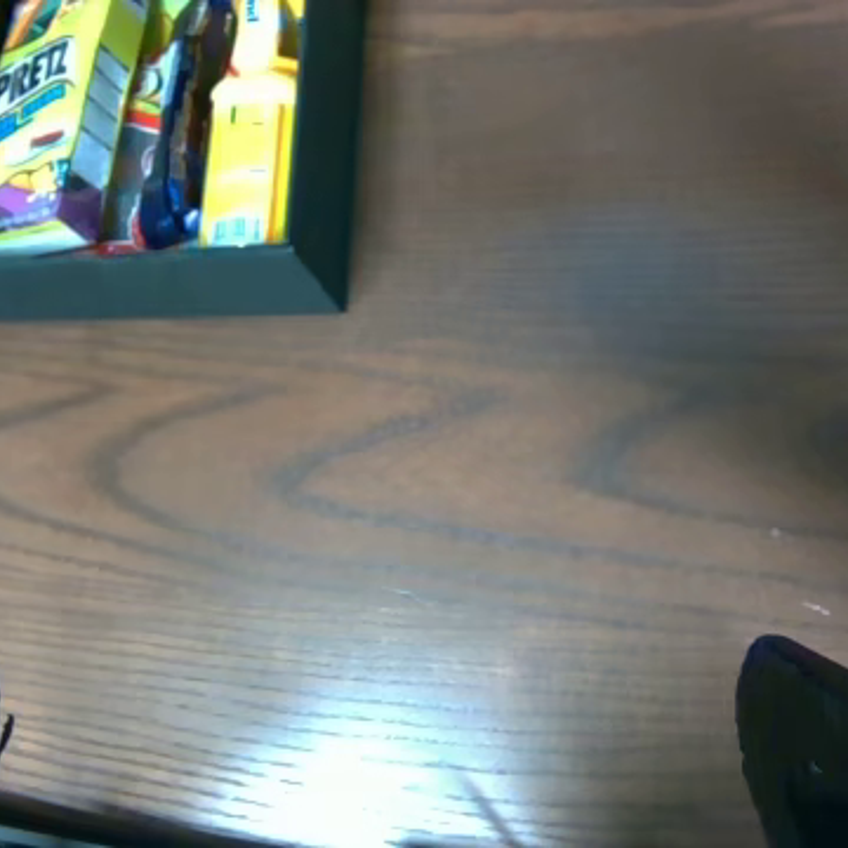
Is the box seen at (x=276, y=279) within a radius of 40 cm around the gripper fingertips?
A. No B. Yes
B. Yes
